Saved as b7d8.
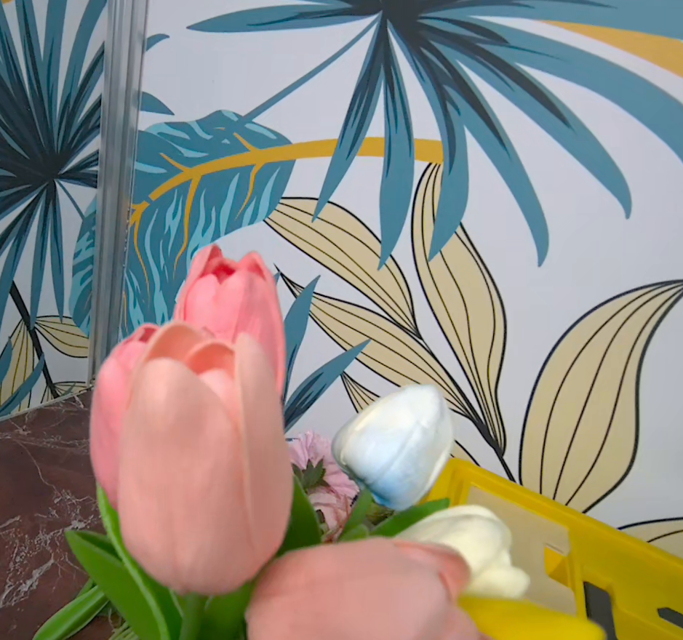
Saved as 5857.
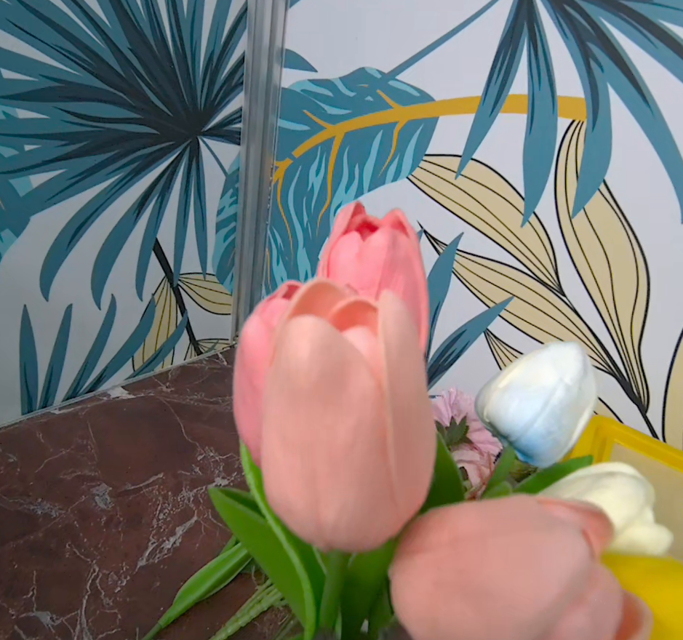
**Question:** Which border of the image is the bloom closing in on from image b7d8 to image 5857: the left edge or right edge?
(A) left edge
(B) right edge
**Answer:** B

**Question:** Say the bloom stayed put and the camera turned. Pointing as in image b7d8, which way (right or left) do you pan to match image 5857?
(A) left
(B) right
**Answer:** A

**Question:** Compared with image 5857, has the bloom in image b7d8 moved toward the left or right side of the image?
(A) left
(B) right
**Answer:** A

